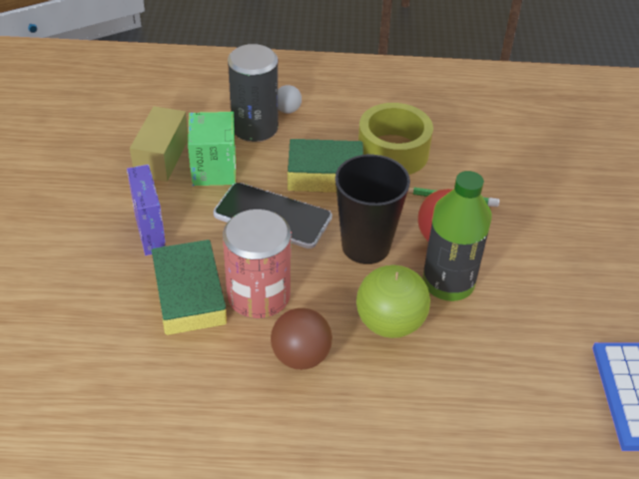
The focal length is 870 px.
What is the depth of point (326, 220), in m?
1.100
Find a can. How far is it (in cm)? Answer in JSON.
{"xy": [258, 262], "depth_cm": 92.5}
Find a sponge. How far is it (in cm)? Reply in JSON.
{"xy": [318, 163], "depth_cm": 112.8}
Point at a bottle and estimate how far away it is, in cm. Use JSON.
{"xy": [457, 239], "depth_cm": 95.0}
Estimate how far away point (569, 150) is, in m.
1.221
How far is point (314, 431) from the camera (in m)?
0.899
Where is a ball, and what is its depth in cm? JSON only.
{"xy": [301, 338], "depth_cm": 90.6}
